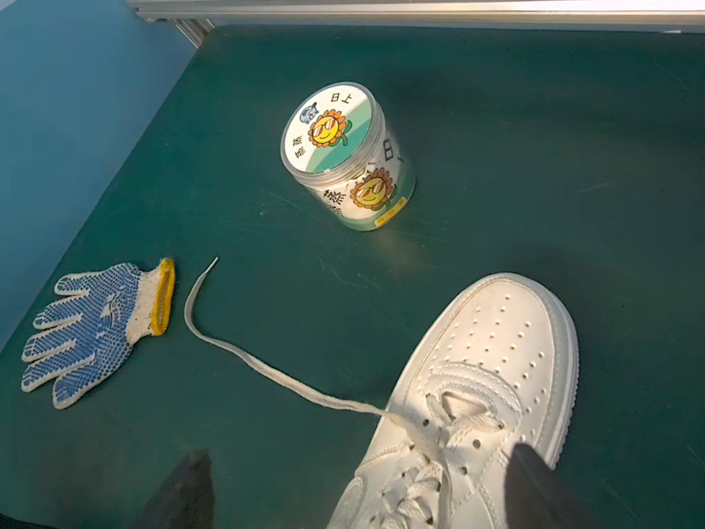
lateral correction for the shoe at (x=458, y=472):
right by 5.2 centimeters
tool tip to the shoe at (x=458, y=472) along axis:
7.9 centimeters
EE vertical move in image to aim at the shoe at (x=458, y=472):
down
